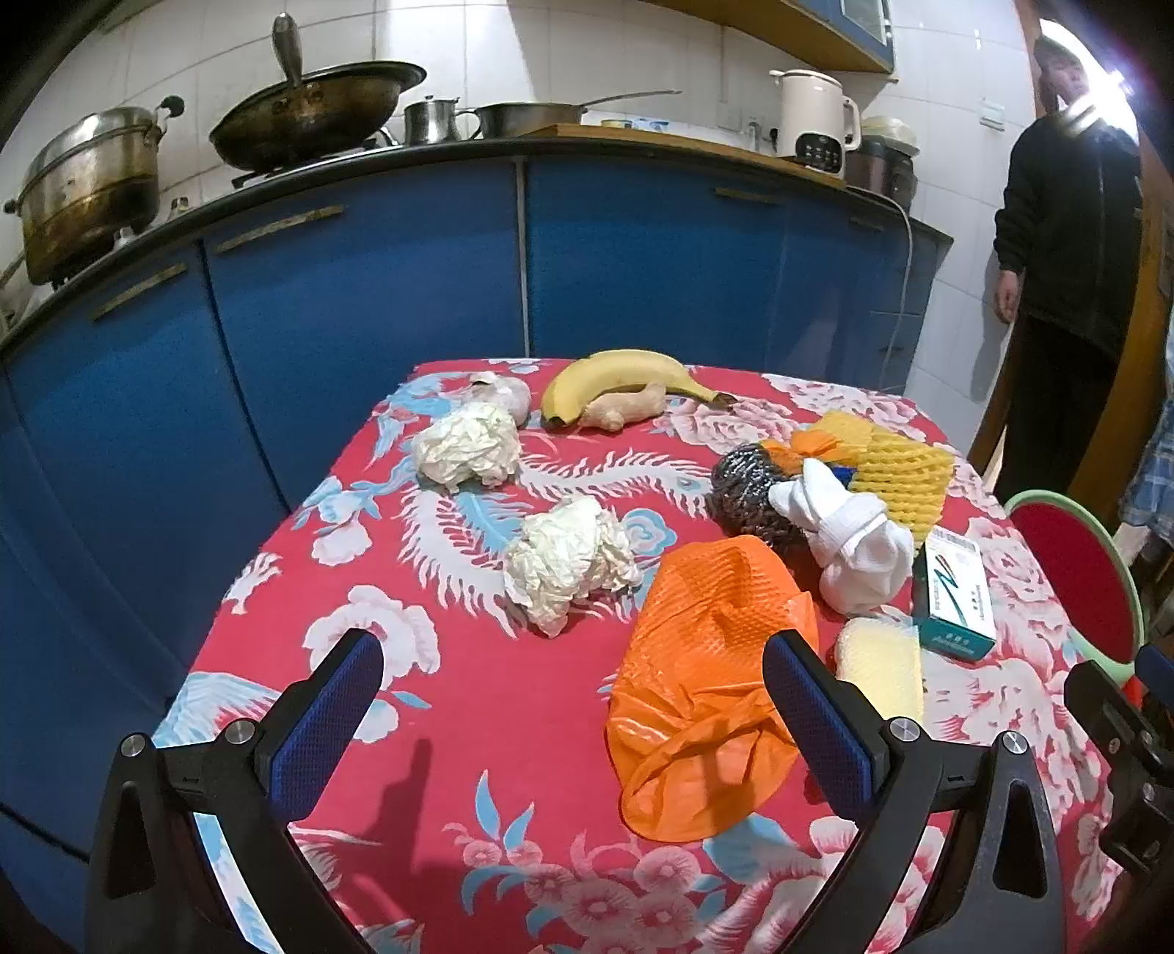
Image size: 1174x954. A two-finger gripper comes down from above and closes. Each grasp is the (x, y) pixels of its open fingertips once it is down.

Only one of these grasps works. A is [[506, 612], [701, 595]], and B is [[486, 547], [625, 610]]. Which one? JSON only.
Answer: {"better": "B", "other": "blocked"}

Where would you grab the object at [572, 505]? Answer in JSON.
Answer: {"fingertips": [[492, 615], [633, 539]]}

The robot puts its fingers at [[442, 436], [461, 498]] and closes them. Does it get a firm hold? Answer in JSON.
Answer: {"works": true}

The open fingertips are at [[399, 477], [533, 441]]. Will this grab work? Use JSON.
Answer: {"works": true}

